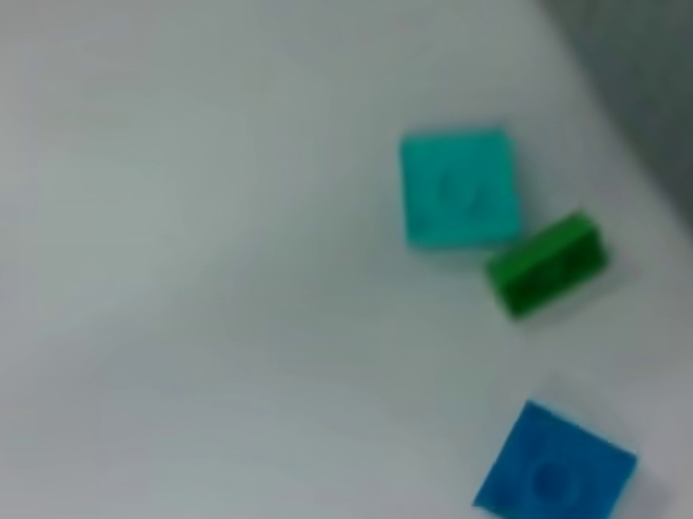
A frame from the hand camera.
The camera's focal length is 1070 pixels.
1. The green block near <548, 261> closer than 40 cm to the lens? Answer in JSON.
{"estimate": true}
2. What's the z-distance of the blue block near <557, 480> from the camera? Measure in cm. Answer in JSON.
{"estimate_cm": 28.4}
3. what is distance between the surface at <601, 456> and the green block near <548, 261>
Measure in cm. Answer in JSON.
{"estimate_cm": 5.4}
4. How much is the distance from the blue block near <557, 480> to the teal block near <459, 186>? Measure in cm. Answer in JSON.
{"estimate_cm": 8.6}
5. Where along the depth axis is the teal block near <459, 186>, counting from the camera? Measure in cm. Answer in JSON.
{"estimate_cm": 31.0}
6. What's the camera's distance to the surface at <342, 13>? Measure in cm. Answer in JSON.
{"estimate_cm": 34.0}
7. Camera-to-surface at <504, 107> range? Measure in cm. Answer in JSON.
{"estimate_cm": 32.6}
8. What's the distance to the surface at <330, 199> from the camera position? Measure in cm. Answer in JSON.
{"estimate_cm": 32.1}
